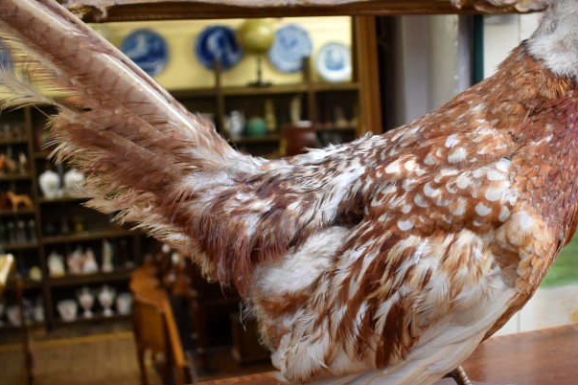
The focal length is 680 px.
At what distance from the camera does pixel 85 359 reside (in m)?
4.06

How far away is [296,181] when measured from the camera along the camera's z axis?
1013mm

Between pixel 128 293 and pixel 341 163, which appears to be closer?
pixel 341 163

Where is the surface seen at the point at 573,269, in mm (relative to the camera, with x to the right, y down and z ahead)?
(704, 191, 1619)

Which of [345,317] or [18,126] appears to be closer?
[345,317]

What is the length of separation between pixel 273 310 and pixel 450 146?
1.13 ft

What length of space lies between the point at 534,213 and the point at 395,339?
9.3 inches

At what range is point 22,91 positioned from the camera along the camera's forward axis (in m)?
0.96

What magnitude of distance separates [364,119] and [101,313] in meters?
3.23

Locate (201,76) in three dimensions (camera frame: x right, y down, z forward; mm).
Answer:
(-536, -725, 4312)

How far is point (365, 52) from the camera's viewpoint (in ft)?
5.70

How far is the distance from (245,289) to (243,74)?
11.3 feet

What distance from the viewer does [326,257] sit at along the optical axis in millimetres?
919

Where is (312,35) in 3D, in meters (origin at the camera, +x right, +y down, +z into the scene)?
(0.15, -0.96, 4.20)

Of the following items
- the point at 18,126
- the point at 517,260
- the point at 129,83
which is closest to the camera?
the point at 517,260

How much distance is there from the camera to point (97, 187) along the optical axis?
3.39 feet

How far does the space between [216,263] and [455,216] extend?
1.23ft

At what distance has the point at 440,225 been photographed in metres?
0.83

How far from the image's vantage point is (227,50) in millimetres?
4222

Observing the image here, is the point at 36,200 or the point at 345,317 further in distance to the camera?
the point at 36,200

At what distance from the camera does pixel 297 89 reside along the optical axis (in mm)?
4214

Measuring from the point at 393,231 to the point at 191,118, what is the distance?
0.37 m

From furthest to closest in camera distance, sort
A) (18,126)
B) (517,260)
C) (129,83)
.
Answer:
(18,126), (129,83), (517,260)
